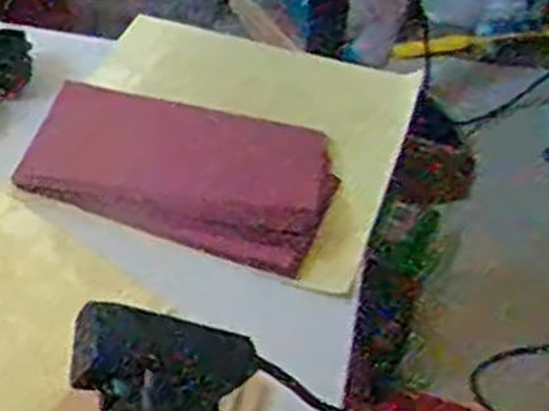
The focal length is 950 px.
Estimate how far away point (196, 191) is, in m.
0.583
